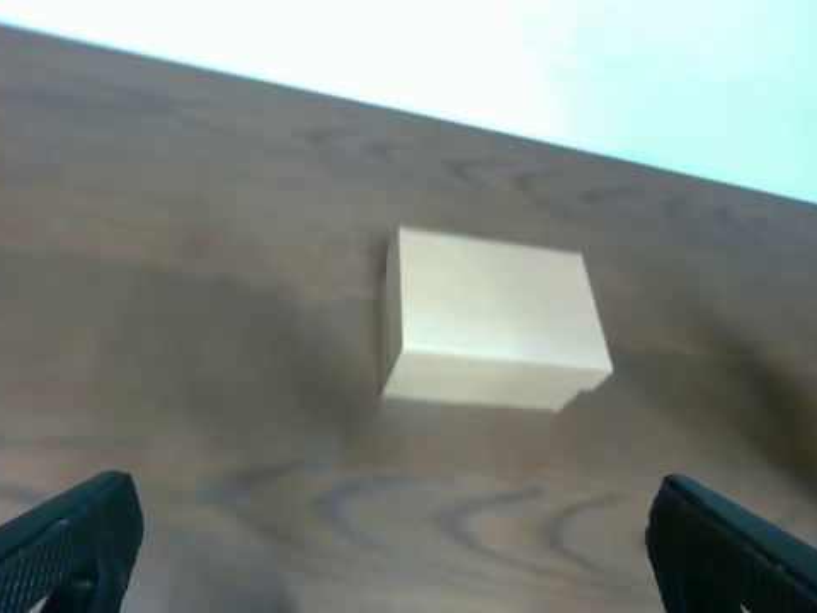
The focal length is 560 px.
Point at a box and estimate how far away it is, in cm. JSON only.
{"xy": [494, 341], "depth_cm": 48.3}
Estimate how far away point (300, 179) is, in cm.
68.4
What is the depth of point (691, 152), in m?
0.86
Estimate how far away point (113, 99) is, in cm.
69.2
